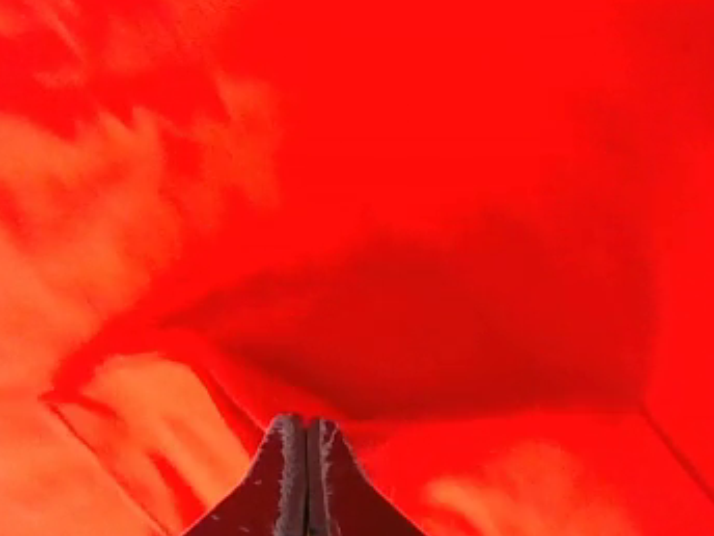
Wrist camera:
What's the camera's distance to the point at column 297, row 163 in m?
0.200 m.
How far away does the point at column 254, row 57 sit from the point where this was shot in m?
0.194 m.
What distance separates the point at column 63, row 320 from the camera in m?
0.242 m.
